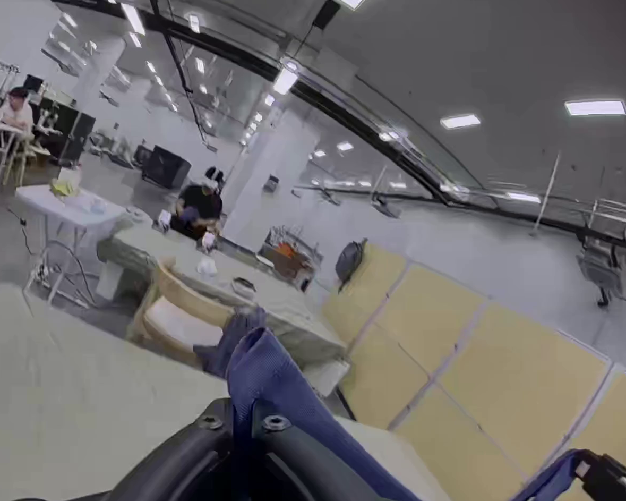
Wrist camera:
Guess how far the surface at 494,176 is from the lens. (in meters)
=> 7.72
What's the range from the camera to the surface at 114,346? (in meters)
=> 0.83
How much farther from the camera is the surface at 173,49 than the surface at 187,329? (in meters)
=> 4.50
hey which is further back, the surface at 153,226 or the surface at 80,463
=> surface at 153,226
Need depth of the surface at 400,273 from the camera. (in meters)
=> 2.81
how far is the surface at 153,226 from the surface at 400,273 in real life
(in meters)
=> 2.37
